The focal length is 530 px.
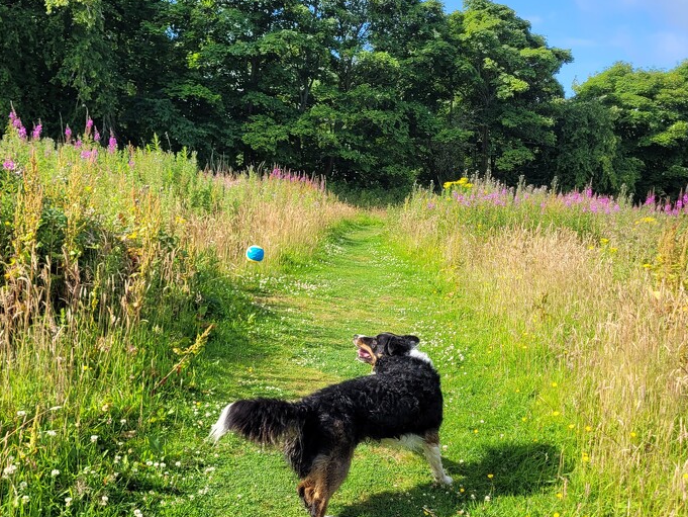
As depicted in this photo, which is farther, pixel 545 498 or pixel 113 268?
pixel 113 268

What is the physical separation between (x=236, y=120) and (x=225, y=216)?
21.8m

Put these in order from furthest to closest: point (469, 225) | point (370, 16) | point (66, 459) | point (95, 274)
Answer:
point (370, 16) > point (469, 225) > point (95, 274) > point (66, 459)

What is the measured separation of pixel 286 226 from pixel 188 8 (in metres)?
22.0

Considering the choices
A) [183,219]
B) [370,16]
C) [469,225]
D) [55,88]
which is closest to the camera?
[183,219]

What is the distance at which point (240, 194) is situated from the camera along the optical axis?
11786mm

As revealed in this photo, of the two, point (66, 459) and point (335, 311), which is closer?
point (66, 459)

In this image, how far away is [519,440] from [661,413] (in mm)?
1100

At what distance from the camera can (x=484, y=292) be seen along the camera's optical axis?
7.43m

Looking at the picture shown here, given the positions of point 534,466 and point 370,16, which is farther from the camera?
point 370,16

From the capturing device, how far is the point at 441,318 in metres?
7.60

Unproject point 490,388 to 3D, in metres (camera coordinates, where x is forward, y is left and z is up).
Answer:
(5.24, -1.44, -1.28)

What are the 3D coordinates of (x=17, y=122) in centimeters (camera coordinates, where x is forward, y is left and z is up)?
(742, 458, 190)

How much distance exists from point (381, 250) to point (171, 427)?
35.4ft

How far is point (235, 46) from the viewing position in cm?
2743

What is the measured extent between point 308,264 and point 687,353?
7874 mm

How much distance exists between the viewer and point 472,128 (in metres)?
33.6

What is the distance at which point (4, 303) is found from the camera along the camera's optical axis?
11.8 feet

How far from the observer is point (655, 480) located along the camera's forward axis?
3.07m

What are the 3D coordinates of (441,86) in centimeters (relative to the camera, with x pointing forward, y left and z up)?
(3451, -633, 1110)

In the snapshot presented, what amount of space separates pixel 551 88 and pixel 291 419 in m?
36.4

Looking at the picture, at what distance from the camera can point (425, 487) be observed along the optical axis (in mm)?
3762

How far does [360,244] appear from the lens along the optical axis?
15.8 metres
